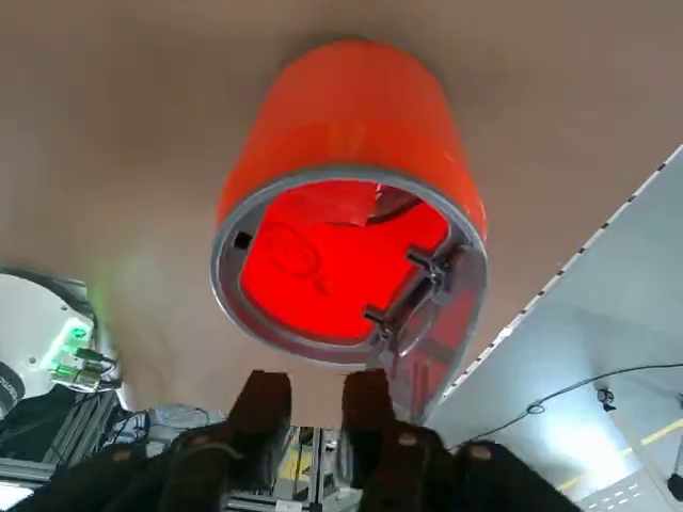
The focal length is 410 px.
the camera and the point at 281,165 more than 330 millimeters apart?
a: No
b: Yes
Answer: a
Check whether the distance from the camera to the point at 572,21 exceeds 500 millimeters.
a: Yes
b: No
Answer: b
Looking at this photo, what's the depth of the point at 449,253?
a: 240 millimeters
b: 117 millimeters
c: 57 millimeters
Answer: a
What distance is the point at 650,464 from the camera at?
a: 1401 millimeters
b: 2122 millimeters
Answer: b
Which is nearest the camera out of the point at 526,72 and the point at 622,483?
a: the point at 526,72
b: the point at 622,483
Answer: a
